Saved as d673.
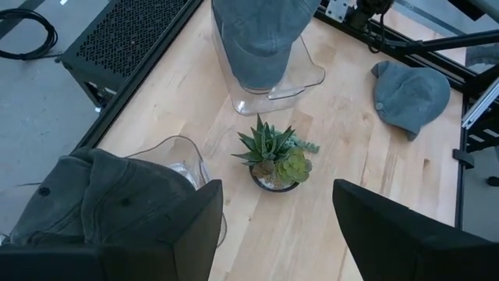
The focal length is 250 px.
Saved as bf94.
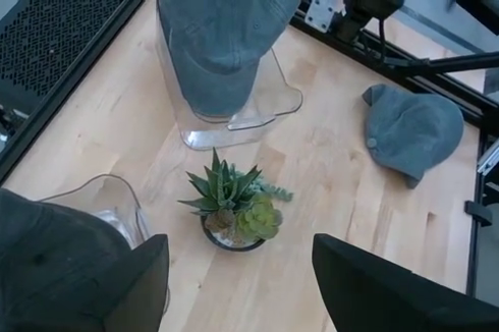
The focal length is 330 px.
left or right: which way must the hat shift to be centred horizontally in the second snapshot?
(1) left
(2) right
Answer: 1
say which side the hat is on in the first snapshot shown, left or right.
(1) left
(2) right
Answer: 2
